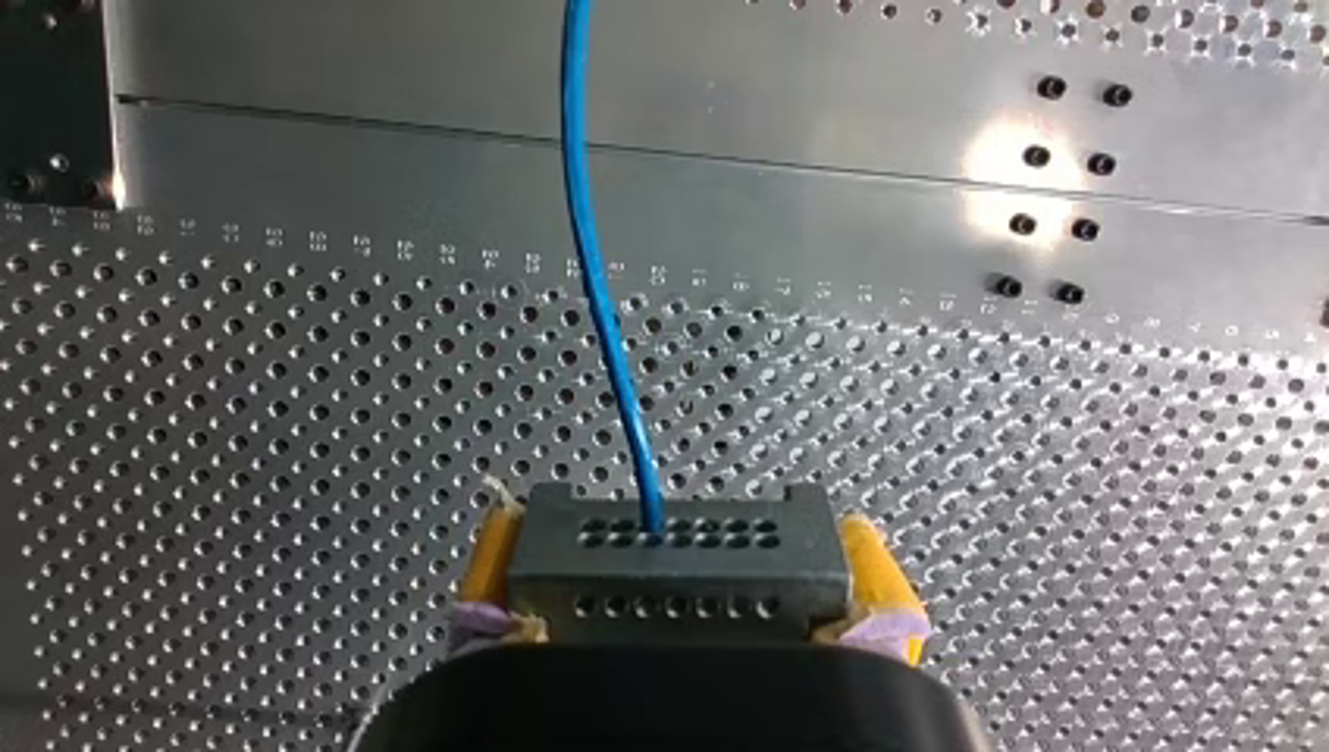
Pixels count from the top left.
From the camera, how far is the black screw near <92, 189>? 409 mm
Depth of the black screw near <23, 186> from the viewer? 408 mm
